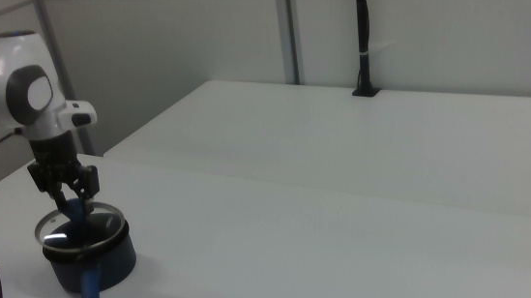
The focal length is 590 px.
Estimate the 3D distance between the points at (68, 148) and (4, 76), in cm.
19.9
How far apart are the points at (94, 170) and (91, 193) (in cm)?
4.4
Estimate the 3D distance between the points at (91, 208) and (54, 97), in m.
0.233
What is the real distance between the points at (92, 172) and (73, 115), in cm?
11.2
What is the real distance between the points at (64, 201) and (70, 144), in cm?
15.1
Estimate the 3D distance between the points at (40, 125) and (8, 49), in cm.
13.7
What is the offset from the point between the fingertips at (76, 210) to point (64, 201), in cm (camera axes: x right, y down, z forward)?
-2.7, -1.7, 0.5
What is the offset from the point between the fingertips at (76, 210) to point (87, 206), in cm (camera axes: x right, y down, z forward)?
3.0, -0.7, -2.7
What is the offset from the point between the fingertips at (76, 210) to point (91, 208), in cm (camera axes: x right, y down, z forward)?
3.6, -0.4, -2.2
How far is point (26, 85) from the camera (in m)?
0.908
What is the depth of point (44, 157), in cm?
105.8
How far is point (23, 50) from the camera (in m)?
0.941
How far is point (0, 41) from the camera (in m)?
0.938
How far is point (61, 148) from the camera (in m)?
1.058
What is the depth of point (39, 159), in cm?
106.6
